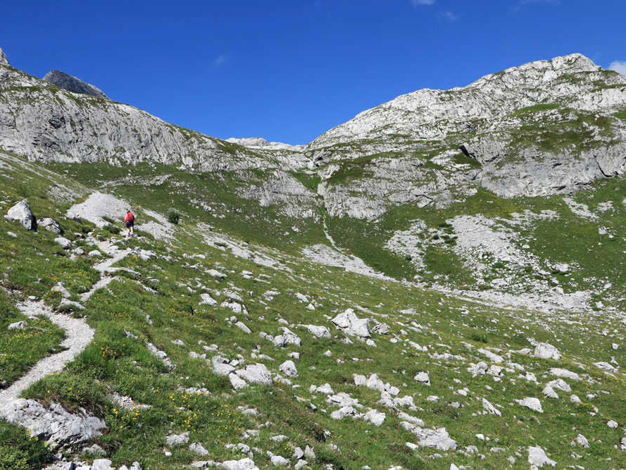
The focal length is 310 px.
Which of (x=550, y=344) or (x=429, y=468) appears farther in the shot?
(x=550, y=344)

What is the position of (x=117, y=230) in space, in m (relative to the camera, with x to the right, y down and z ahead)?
(-18.18, -0.37, 29.97)

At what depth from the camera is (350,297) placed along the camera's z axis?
36.0 metres

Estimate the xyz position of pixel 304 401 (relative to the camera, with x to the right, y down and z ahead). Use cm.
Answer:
(-32, 702, 1310)

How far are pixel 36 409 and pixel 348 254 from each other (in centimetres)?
6487

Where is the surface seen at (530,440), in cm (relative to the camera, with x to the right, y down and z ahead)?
(993, 934, 1359)

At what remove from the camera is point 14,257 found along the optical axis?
16749mm

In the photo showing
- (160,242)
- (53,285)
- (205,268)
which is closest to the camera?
(53,285)

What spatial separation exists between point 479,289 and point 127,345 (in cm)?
5180

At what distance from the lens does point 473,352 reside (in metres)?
23.4

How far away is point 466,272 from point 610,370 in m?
30.8

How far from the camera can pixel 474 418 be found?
47.5 feet

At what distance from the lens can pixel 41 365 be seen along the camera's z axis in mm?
10176

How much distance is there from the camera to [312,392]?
14304 mm

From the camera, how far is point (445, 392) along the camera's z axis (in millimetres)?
16289

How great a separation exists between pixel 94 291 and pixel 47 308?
2505 millimetres

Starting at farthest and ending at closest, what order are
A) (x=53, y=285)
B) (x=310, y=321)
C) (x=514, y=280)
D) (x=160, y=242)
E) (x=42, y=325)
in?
(x=514, y=280) → (x=160, y=242) → (x=310, y=321) → (x=53, y=285) → (x=42, y=325)

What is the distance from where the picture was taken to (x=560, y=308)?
42.5 metres

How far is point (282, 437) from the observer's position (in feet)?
32.6

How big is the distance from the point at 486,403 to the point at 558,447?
3.16 metres

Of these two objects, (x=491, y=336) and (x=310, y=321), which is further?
(x=491, y=336)

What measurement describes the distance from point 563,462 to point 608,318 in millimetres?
37101

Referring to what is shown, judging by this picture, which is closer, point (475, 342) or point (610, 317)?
point (475, 342)
